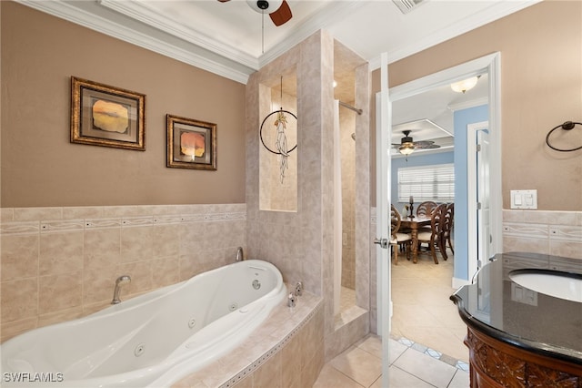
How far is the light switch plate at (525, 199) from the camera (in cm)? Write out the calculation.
Edges: (510, 199), (537, 199)
Real size ~ 16.9 cm
Apparent size = 537 - 510 = 27 px
Focal length ~ 240 px
Distance = focal length * real size / apparent size = 240 * 16.9 / 27 = 150.2 cm
